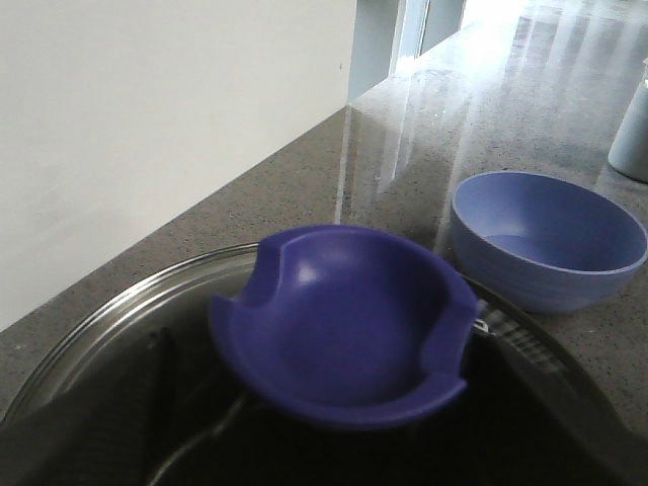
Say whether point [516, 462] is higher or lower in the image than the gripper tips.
lower
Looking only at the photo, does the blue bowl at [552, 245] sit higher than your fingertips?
yes
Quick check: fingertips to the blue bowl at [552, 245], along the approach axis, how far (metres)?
0.32 metres
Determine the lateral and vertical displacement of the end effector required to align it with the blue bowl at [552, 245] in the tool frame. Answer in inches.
right by 8 inches / down by 4 inches
